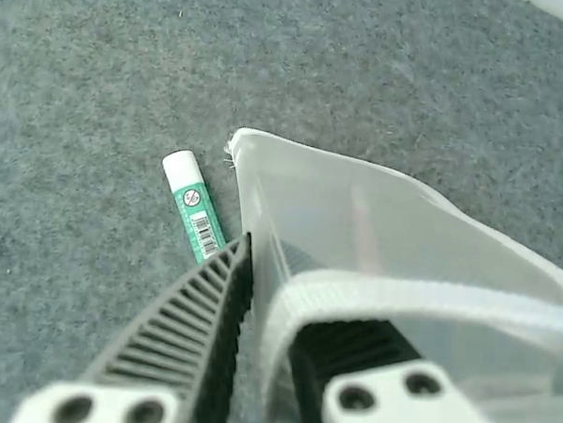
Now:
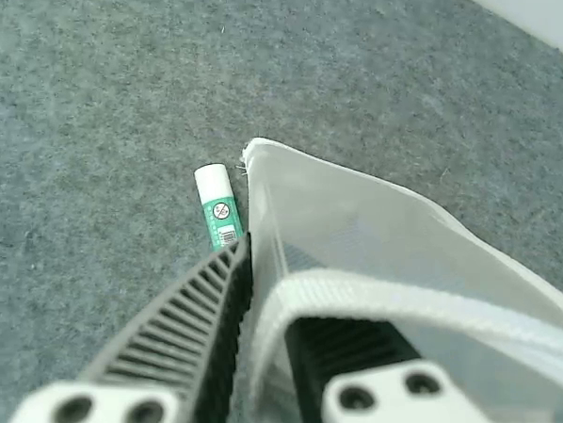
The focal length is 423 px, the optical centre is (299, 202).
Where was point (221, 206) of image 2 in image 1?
[191, 193]
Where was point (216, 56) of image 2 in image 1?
[175, 41]
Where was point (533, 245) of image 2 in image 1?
[514, 203]
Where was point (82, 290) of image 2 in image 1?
[60, 289]
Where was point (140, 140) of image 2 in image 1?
[105, 135]
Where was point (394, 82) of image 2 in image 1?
[361, 51]
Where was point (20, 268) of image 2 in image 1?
out of view
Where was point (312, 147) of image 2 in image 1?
[281, 126]
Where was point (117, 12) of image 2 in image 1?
[69, 5]
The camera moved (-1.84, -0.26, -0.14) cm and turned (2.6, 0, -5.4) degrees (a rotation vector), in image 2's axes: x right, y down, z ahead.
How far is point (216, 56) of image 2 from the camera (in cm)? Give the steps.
Match in image 1: (175, 41)
Lens distortion: small
With the camera's turn undone = (175, 41) rotated by (-2.6, 0, 5.4) degrees = (192, 52)
Parallax in x = 192 - 216 = -24 px
Pixels from centre = 192 - 299 = -107 px
Depth = (focal length × move right - pixels from centre × move ahead) / parallax = (423 × (-1.84) - (-107) × (-0.14)) / (-24) = (-778.32 - 14.98) / (-24) = -793.3 / (-24) = 33.1 cm
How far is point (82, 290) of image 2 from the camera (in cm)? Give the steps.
Match in image 1: (60, 289)
Lens distortion: small
With the camera's turn undone = (60, 289) rotated by (-2.6, 0, 5.4) degrees = (50, 286)
Parallax in x = 50 - 82 = -32 px
Pixels from centre = 50 - 299 = -249 px
Depth = (focal length × move right - pixels from centre × move ahead) / parallax = (423 × (-1.84) - (-249) × (-0.14)) / (-32) = (-778.32 - 34.86) / (-32) = -813.18 / (-32) = 25.4 cm
